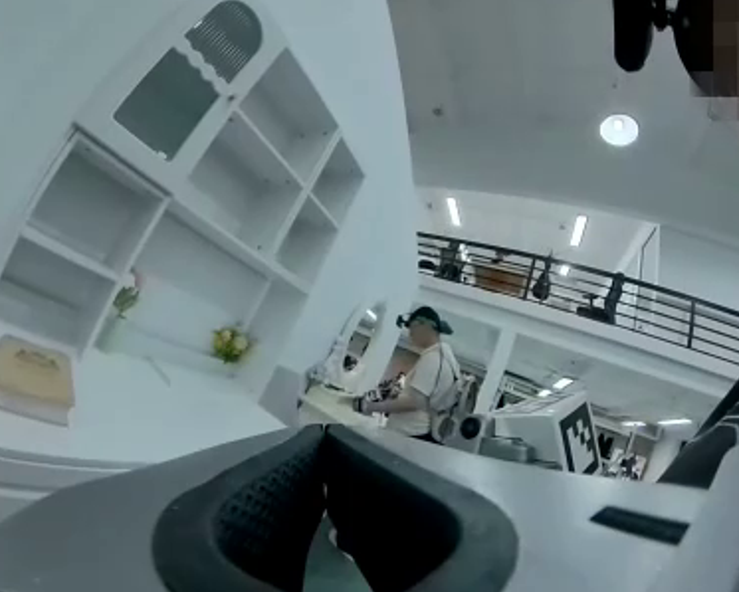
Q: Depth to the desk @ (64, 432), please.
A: 32.9 cm.
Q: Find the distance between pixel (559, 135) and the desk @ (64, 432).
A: 669.6 cm.
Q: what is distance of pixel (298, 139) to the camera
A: 120.3 cm.
